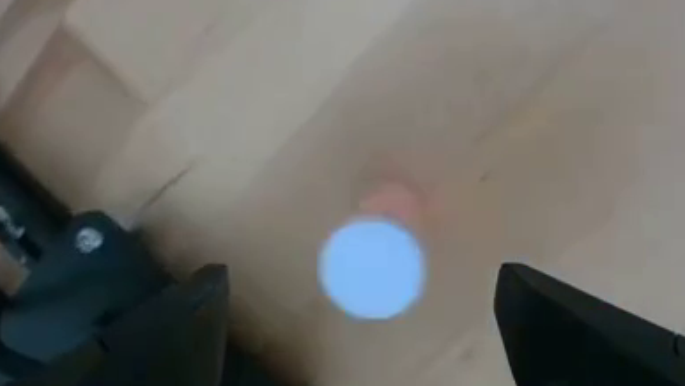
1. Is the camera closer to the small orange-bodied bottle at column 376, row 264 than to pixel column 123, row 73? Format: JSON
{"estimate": true}
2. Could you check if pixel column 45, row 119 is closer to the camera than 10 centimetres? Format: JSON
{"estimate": false}
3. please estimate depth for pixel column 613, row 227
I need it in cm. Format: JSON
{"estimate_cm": 19.6}
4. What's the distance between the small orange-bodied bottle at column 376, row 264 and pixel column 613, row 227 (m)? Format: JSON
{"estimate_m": 0.095}
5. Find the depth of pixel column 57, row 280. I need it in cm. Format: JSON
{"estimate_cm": 20.8}
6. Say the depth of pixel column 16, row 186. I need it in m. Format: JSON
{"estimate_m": 0.220}
